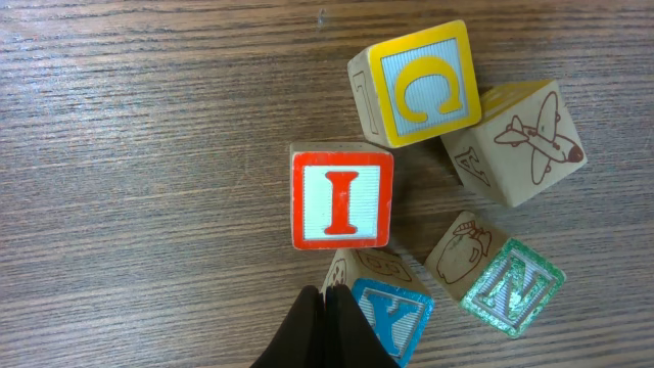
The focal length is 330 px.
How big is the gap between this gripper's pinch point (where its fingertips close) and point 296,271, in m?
0.04

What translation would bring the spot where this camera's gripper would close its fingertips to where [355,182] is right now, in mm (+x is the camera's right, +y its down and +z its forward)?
(9, -34, 2)

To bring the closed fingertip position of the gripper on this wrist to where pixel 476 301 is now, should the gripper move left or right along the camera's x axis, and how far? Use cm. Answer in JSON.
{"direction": "right", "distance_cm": 5.2}

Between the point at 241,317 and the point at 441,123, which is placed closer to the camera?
the point at 441,123

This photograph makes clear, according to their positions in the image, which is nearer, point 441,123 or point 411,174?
point 441,123

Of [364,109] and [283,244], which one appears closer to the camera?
[364,109]

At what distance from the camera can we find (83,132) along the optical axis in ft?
0.37

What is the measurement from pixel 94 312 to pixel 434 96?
5.77 inches

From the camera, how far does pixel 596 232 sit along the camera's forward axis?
148 millimetres

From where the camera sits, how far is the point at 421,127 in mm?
97

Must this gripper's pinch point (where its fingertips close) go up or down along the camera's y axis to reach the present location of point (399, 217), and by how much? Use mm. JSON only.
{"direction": "up", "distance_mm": 21}

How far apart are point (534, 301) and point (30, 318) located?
0.19m

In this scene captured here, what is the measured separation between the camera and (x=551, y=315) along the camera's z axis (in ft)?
0.51

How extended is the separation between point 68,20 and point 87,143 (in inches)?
1.56

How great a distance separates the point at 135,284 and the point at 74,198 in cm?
3.9

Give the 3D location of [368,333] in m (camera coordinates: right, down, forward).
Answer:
(0.008, 0.029, 0.065)

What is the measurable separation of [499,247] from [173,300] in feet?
0.40

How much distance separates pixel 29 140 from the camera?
0.369 ft

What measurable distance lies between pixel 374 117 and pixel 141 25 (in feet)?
0.27

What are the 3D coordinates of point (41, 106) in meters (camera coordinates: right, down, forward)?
(-0.096, -0.026, 0.111)

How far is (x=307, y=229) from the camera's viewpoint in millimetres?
99

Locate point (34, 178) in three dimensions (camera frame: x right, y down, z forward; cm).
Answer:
(-10.3, -0.2, 11.5)

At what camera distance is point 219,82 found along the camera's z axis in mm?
116

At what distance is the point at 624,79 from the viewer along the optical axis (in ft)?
0.44

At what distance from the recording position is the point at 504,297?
0.11 m
